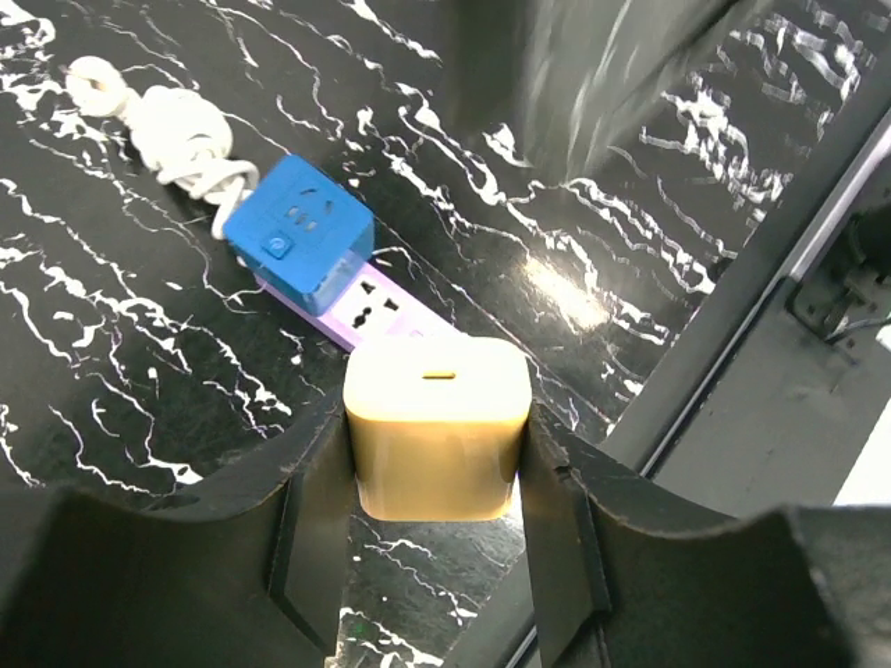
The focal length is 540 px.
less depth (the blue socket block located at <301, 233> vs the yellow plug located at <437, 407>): the yellow plug
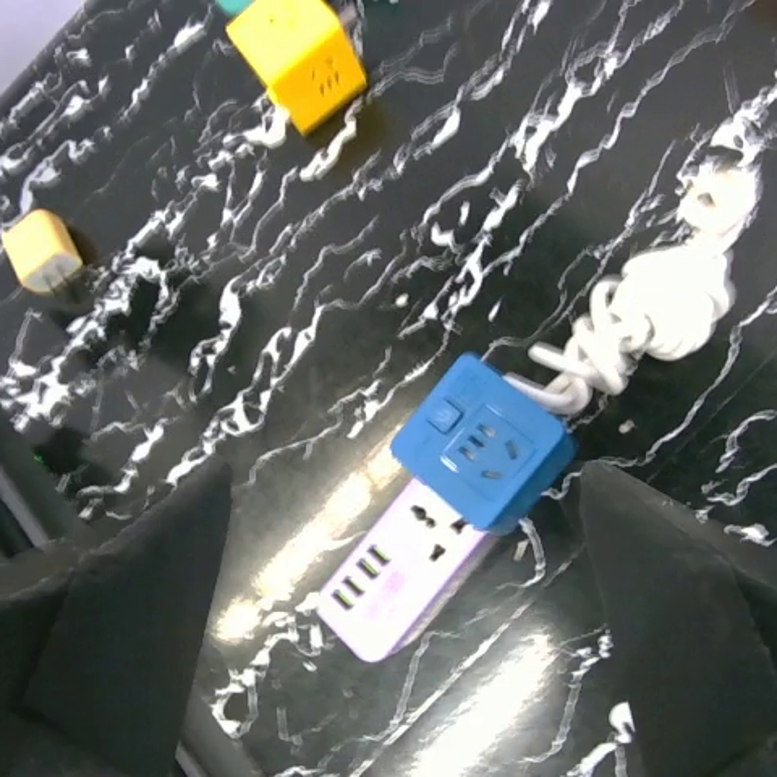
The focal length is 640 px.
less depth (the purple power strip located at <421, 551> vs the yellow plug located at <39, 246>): the purple power strip
